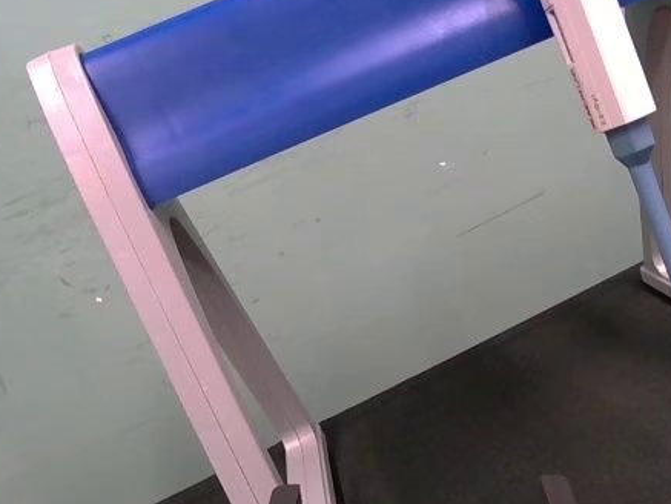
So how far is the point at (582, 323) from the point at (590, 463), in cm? 12.7 cm
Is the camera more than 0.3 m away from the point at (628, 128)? No
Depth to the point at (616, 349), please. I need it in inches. 13.9 in
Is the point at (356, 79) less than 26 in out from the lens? Yes
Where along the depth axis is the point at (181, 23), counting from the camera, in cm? 26.9 cm
